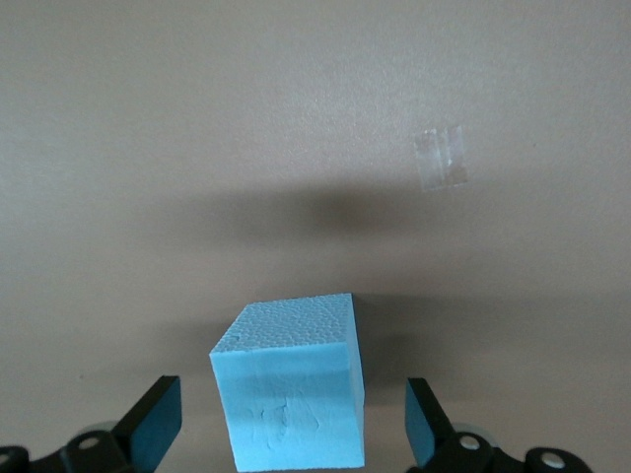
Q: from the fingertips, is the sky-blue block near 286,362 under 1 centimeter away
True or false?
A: False
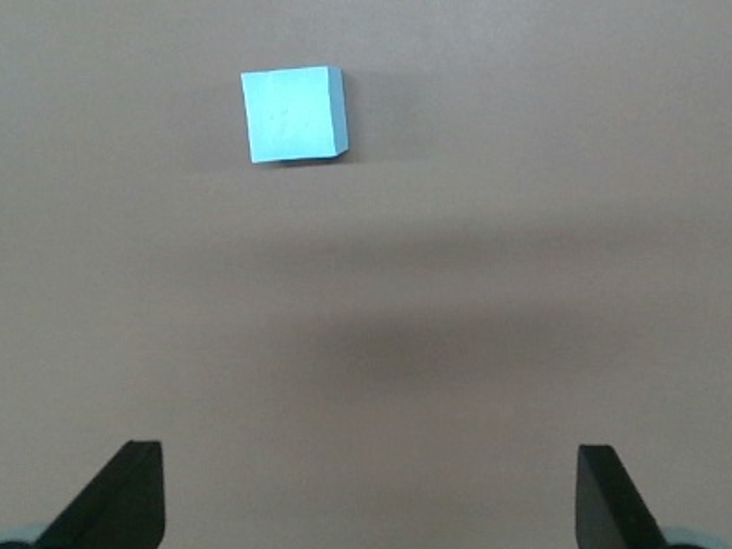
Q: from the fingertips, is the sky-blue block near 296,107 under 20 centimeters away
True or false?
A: False
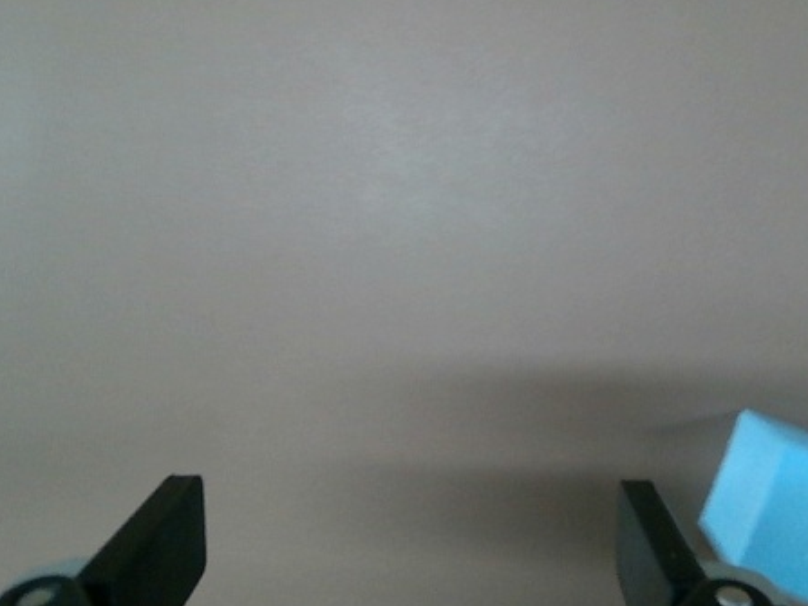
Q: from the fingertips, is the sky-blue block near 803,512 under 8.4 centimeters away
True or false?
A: False
